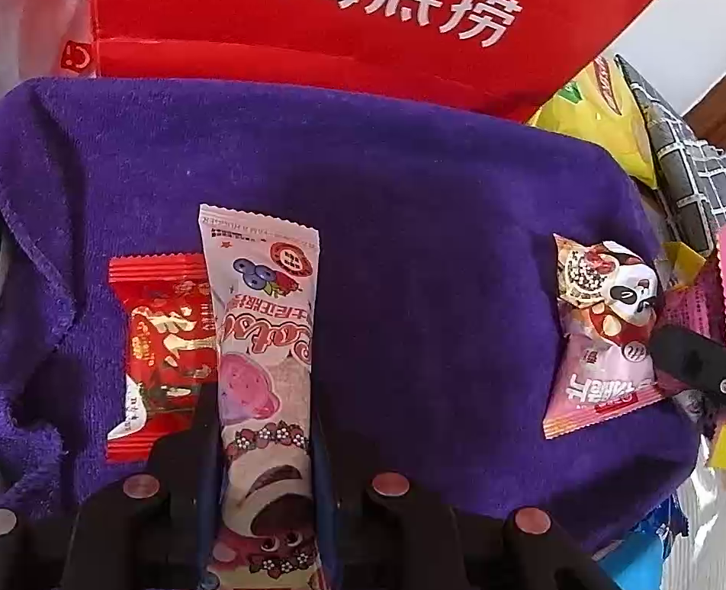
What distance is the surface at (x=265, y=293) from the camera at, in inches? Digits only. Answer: 4.6
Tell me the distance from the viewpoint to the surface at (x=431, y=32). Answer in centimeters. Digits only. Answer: 16.8
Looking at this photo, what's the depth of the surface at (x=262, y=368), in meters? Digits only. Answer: 0.103
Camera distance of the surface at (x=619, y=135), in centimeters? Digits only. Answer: 29.8
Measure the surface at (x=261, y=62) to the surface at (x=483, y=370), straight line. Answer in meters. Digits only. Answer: 0.162
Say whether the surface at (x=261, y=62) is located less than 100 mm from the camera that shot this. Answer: No.
